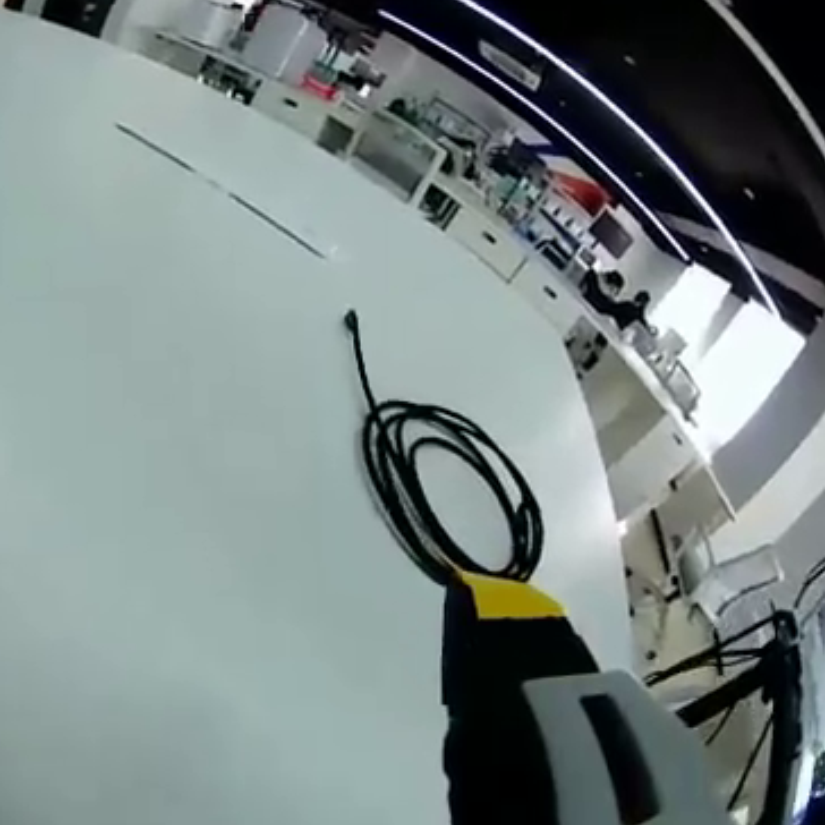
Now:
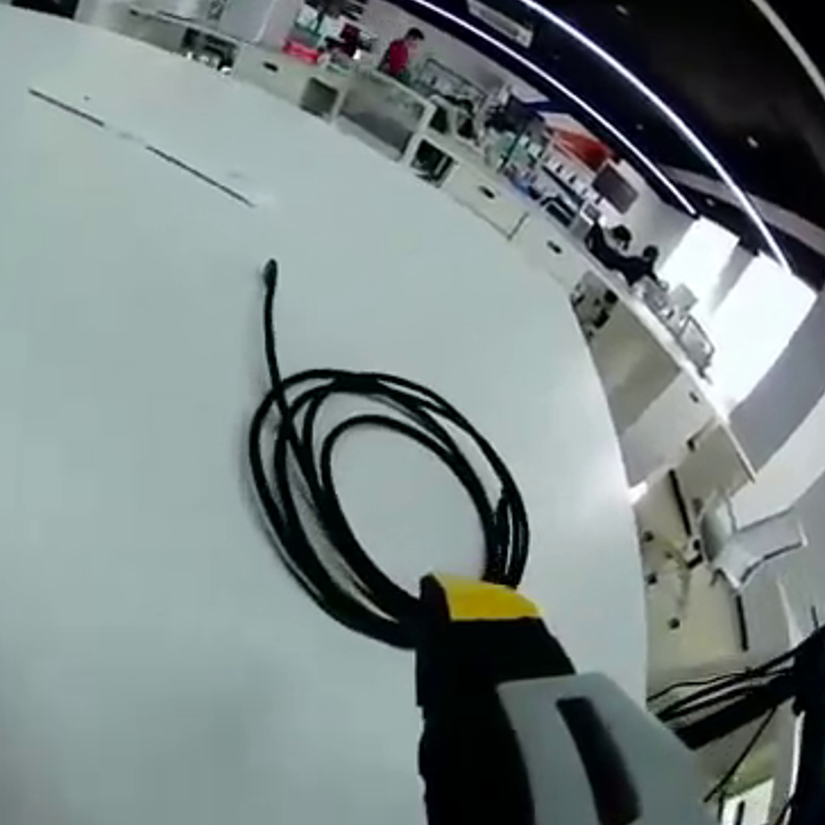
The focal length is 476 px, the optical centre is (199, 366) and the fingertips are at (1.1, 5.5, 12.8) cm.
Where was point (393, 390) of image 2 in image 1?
[442, 418]
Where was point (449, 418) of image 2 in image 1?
[482, 440]
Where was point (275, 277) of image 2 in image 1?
[356, 324]
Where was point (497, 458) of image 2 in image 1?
[518, 473]
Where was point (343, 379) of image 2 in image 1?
[412, 409]
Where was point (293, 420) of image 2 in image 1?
[389, 438]
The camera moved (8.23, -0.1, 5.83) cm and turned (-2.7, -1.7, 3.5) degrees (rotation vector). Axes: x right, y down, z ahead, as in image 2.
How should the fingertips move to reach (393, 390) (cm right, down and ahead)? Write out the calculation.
Match in image 1: (442, 418)
Lens distortion: too large to triangulate
Depth ≈ 25.5 cm
Right of the camera ≈ 11.0 cm
Down from the camera ≈ 1.4 cm
Offset = (right, down, depth) - fingertips = (11.0, 1.4, 25.5) - (1.1, 5.5, 12.8) = (9.9, -4.1, 12.7) cm
Between the fingers? no
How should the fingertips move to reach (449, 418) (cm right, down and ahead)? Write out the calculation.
Match in image 1: (482, 440)
Lens distortion: too large to triangulate
Depth ≈ 25.5 cm
Right of the camera ≈ 15.0 cm
Down from the camera ≈ 3.1 cm
Offset = (right, down, depth) - fingertips = (15.0, 3.1, 25.5) - (1.1, 5.5, 12.8) = (13.9, -2.4, 12.7) cm
Between the fingers? no
